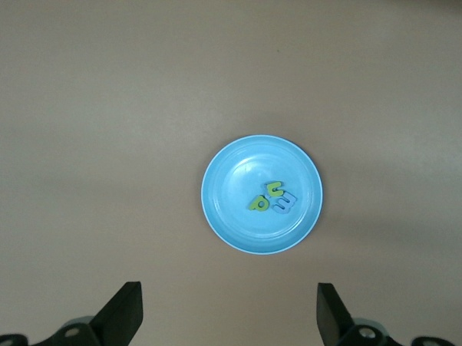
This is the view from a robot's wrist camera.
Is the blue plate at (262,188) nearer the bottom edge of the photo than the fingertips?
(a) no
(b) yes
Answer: a
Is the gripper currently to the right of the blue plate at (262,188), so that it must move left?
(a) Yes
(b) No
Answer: b
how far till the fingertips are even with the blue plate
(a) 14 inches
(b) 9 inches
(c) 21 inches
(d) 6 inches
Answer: a
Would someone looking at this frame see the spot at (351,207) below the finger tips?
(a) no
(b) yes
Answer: a
